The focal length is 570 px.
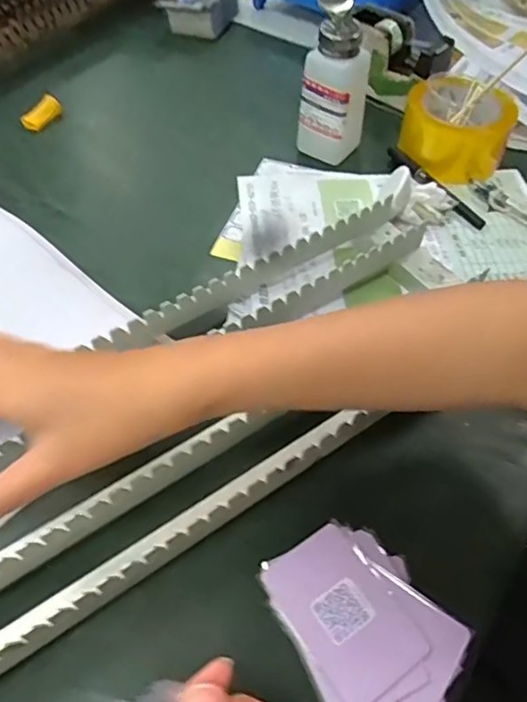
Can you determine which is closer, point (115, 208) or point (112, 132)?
point (115, 208)

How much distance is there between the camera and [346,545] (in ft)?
1.10

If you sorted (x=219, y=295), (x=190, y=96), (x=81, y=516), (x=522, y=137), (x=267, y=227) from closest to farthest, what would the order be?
1. (x=81, y=516)
2. (x=219, y=295)
3. (x=267, y=227)
4. (x=522, y=137)
5. (x=190, y=96)

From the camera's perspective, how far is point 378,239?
50.9 centimetres

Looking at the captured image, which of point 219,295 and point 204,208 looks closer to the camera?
point 219,295

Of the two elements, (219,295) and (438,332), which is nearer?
(438,332)

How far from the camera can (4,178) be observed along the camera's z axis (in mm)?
580

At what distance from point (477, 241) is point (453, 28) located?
321 mm

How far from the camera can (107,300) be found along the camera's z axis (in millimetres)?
476

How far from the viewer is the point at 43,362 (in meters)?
0.29

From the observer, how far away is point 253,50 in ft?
2.44

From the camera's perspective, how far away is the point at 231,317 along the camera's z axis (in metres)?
0.48

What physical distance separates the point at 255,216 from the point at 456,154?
21.6cm

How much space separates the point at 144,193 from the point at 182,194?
0.04 m

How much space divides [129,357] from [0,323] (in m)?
0.21

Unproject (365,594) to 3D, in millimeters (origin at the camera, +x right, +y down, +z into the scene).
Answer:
(58, 138, 319)

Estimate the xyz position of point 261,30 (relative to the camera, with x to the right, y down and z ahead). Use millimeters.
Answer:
(-2, -428, 776)

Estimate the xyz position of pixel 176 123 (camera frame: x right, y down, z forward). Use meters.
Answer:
(-0.098, -0.256, 0.654)

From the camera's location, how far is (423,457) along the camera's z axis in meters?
0.41

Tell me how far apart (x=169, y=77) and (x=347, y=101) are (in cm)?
28.2

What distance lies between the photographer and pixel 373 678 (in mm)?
295

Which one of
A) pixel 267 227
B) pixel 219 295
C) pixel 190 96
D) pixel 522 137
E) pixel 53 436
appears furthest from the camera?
pixel 190 96

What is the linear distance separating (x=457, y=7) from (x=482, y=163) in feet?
0.99
